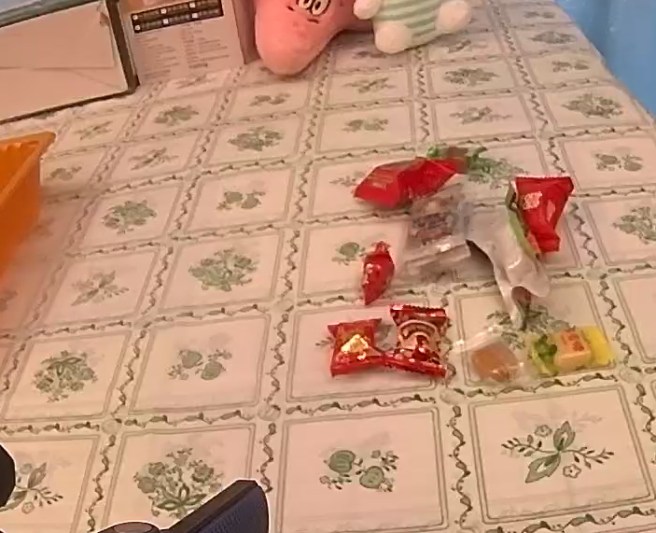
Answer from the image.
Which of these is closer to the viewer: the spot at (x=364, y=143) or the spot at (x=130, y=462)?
The spot at (x=130, y=462).
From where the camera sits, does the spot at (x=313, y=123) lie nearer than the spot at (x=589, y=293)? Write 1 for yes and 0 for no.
0
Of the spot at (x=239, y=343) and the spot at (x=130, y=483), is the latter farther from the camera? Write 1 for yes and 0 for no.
0
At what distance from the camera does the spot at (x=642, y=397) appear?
343 mm.
